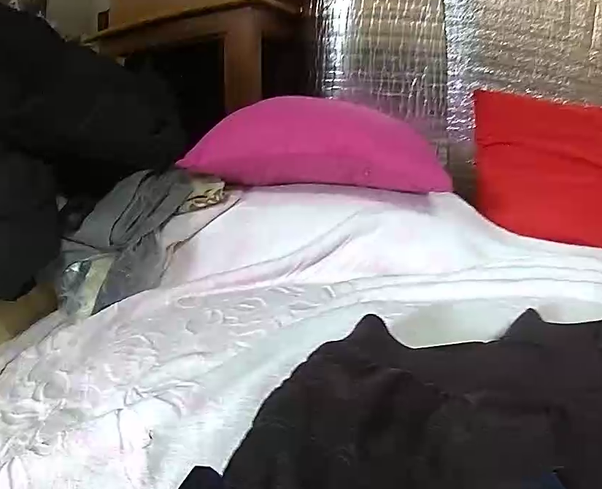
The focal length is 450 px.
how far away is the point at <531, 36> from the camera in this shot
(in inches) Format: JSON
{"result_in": 34.4}
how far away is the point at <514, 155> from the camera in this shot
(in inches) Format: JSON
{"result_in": 33.8}
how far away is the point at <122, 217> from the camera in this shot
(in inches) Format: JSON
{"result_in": 23.3}
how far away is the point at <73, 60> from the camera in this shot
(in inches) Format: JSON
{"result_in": 23.4}
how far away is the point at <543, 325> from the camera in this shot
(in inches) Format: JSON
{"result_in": 15.5}
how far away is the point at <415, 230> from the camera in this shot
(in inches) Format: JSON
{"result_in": 24.6}
